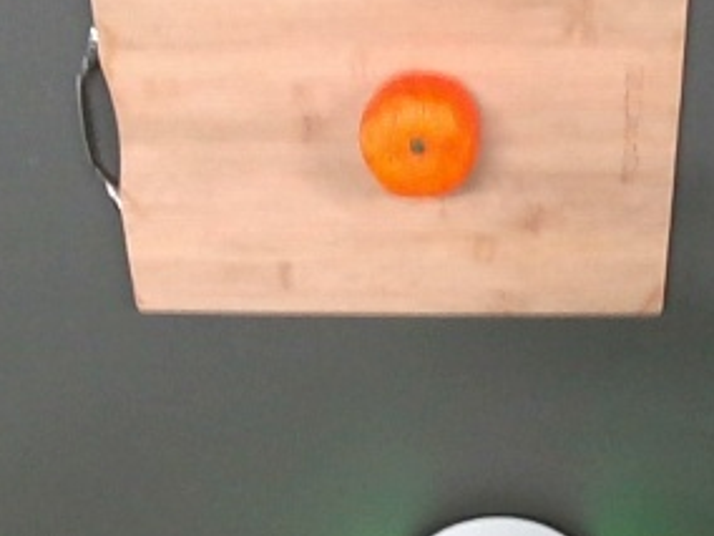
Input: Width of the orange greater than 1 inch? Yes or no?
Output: Yes.
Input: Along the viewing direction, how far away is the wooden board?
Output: About 21.5 inches.
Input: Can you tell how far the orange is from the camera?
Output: About 20.0 inches.
